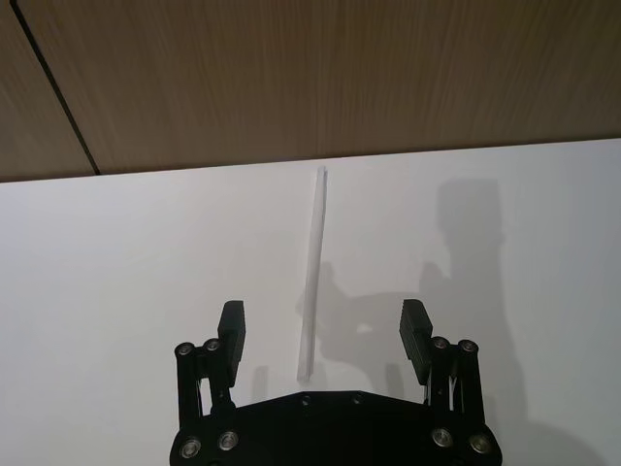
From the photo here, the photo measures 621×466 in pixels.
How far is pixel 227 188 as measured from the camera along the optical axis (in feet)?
1.185

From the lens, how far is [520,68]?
1.151ft

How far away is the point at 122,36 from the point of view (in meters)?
0.296

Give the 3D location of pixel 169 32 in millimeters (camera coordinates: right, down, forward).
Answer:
(-110, -159, 298)

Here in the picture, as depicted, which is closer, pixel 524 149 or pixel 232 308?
pixel 232 308

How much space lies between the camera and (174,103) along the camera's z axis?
339 mm

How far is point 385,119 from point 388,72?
0.047 meters

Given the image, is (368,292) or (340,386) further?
(368,292)

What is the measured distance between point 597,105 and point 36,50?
1.702 feet

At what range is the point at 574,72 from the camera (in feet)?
1.179

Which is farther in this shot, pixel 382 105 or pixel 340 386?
pixel 382 105

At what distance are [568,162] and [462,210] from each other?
147 mm

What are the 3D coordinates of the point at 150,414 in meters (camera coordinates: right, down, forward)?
(-0.093, 0.105, 0.222)

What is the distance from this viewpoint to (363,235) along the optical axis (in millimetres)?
316

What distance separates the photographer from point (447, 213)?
13.14 inches

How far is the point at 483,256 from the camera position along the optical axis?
0.299 m

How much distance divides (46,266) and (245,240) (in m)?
0.158

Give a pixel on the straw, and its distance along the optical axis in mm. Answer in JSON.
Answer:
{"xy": [310, 273], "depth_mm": 288}
